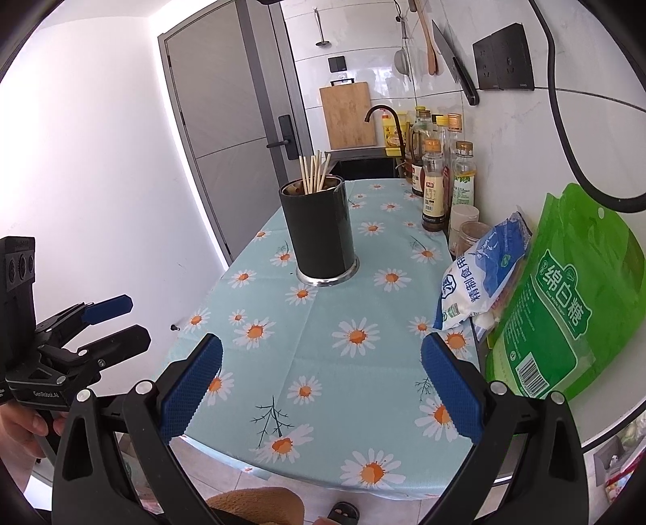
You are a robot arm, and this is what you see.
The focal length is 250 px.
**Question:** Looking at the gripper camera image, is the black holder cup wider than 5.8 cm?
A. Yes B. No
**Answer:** A

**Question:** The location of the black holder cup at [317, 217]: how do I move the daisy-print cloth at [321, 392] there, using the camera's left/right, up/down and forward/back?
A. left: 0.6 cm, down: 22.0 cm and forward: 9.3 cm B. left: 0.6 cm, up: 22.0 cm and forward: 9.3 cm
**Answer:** B

